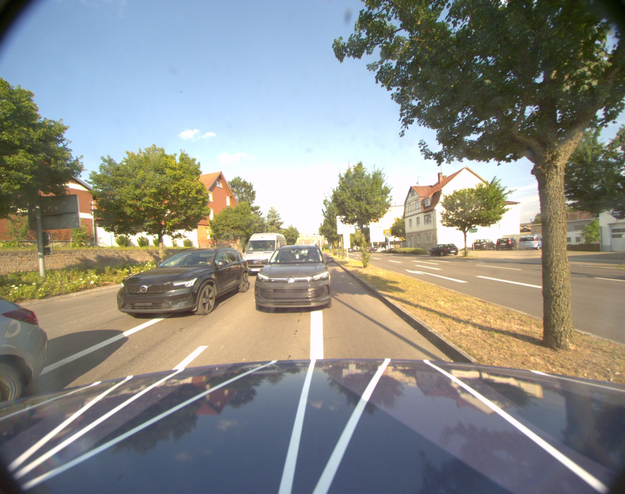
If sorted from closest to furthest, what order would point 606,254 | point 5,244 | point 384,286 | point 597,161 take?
point 384,286 < point 597,161 < point 5,244 < point 606,254

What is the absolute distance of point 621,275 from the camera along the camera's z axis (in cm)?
954

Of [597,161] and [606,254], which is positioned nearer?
[597,161]

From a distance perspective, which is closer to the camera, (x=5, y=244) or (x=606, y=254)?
(x=5, y=244)

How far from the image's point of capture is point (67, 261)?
16332 millimetres

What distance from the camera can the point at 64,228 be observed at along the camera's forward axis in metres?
9.31

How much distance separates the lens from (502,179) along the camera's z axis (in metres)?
20.0

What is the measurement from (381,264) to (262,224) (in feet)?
94.7

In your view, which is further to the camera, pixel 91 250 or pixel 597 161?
pixel 91 250

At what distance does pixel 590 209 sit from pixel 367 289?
14387 millimetres

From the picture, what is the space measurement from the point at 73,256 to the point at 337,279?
20.3 meters

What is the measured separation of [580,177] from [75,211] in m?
24.8

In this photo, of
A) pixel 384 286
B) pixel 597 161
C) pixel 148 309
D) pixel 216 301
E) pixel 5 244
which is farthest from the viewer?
pixel 5 244

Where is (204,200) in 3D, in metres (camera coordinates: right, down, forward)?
(-8.10, -3.65, 16.30)

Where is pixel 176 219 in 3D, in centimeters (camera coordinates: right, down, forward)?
(-985, -214, 1578)

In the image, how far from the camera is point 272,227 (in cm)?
5102

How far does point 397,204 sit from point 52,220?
82212 millimetres

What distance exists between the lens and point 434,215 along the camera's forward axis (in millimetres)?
33171

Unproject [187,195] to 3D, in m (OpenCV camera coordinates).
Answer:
(-8.38, -3.56, 14.60)

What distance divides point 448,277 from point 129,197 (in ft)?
58.2

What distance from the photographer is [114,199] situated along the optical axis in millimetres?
13234

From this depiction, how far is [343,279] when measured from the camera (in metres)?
11.0

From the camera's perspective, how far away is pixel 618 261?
44.7 feet
